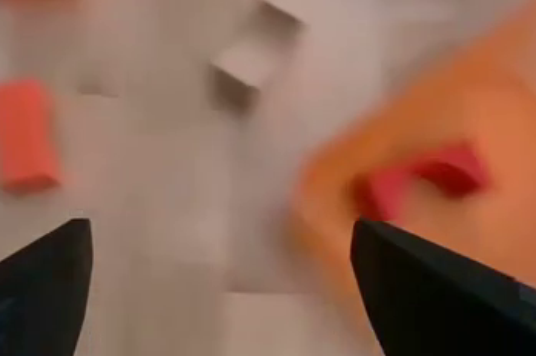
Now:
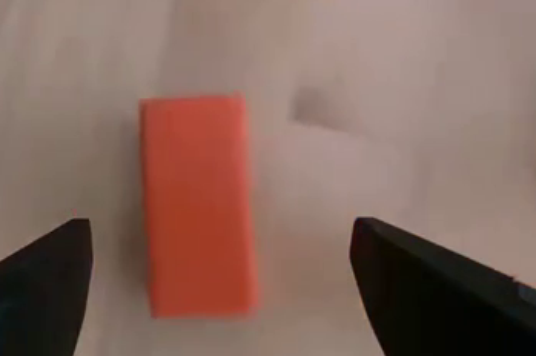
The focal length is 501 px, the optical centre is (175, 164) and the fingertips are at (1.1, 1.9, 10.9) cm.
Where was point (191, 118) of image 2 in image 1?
[13, 92]
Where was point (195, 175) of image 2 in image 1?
[15, 116]
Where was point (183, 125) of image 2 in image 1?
[9, 95]
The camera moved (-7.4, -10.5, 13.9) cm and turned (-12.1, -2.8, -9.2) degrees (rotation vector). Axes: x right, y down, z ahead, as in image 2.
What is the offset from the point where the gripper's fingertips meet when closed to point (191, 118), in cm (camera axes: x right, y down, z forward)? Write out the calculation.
Same point in image 1: (13, 92)
Lens distortion: small
Corrected for the turn = (13, 92) rotated by (12.1, 2.8, 9.2) degrees = (54, -44)
Disparity in y = -44 − 118 = -162 px
Pixels from centre = -44 − 164 = -208 px
Depth = (focal length × move down − pixels from centre × move ahead) ÷ disparity = (501 × (-10.5) − (-208) × 13.9) ÷ (-162) = (-5260.5 − (-2891.2)) ÷ (-162) = -2369.3 ÷ (-162) = 14.6 cm
Right of the camera = (x − centre x) × depth ÷ focal length = (191 − 175) × 14.6 ÷ 501 = 0.5 cm
Down from the camera = (y − centre y) × depth ÷ focal length = (118 − 164) × 14.6 ÷ 501 = -1.3 cm
From the fingertips = (right, down, depth) − fingertips = (0.5, -1.3, 14.6) − (1.1, 1.9, 10.9) = (-0.6, -3.2, 3.7) cm
Between the fingers? no
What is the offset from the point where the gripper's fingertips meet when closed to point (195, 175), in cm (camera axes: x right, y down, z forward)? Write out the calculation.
Same point in image 1: (15, 116)
Lens distortion: small
Corrected for the turn = (15, 116) rotated by (12.1, 2.8, 9.2) degrees = (53, -17)
Disparity in y = -17 − 175 = -192 px
Pixels from centre = -17 − 164 = -181 px
Depth = (focal length × move down − pixels from centre × move ahead) ÷ disparity = (501 × (-10.5) − (-181) × 13.9) ÷ (-192) = (-5260.5 − (-2515.9)) ÷ (-192) = -2744.6 ÷ (-192) = 14.3 cm
Right of the camera = (x − centre x) × depth ÷ focal length = (195 − 175) × 14.3 ÷ 501 = 0.6 cm
Down from the camera = (y − centre y) × depth ÷ focal length = (175 − 164) × 14.3 ÷ 501 = 0.3 cm
From the fingertips = (right, down, depth) − fingertips = (0.6, 0.3, 14.3) − (1.1, 1.9, 10.9) = (-0.5, -1.6, 3.4) cm
Between the fingers? no
